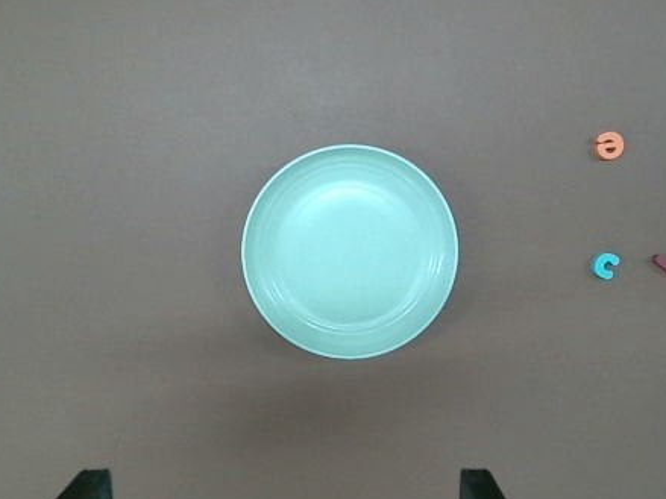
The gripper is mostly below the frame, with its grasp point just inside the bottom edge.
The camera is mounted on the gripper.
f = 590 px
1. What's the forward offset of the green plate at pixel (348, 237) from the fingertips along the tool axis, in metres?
0.397 metres
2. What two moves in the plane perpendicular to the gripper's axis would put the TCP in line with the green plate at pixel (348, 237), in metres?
0.032 metres right / 0.049 metres up
